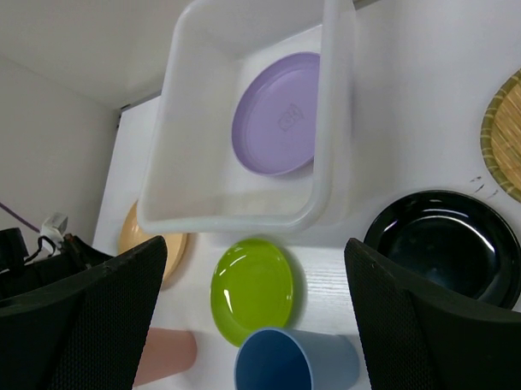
Judged by distance to the camera, the green plate at (253, 282) versus the woven disc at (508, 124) is farther.
The green plate at (253, 282) is placed, relative to the woven disc, to the left in this shot.
The sideways direction that takes the gripper toward the black plate at (443, 235) is right.
Since the woven disc won't move, the blue cup must go to the right in the image to meet it.
Sliding the woven disc over to the black plate at (443, 235) would move it in the image in this vertical direction: down.
Along the image's vertical axis, the blue cup is displaced from the woven disc in this direction: down.
